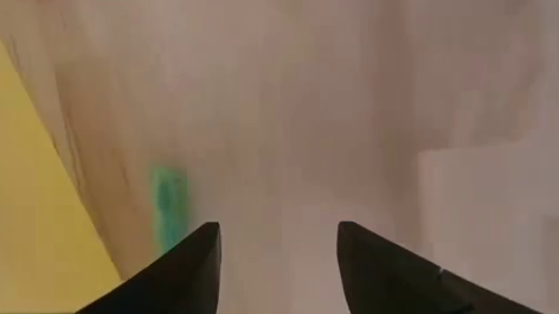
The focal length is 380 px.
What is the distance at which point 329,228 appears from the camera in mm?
163

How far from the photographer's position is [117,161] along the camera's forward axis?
157 mm

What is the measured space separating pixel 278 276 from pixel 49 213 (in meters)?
0.106

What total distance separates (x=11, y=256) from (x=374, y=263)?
0.168m

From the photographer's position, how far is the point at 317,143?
0.515ft

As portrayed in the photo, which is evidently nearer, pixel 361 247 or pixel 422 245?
pixel 361 247

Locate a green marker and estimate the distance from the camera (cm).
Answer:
(169, 204), 16.1 cm

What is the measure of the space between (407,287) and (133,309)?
4.7 centimetres

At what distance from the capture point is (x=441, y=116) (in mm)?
156

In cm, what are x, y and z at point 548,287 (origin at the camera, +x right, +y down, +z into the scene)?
(11.4, 5.5, 16.9)

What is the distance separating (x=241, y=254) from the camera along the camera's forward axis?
16.5 centimetres

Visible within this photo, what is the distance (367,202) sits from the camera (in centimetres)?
16.1

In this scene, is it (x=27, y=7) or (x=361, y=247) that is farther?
(x=27, y=7)

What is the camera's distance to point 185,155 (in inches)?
6.19

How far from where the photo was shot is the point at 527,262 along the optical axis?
0.546 ft

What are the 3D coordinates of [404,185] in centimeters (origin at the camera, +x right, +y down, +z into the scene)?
(5.0, 1.2, 16.0)

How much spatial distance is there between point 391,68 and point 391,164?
3.7cm
